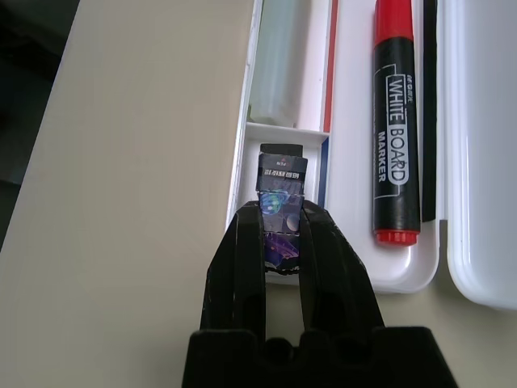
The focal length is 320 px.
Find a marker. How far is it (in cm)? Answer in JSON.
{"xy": [396, 141], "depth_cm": 13.4}
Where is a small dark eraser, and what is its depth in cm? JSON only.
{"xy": [292, 149], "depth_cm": 11.5}
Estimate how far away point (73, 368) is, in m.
0.123
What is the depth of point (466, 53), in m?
0.140
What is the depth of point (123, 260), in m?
0.132
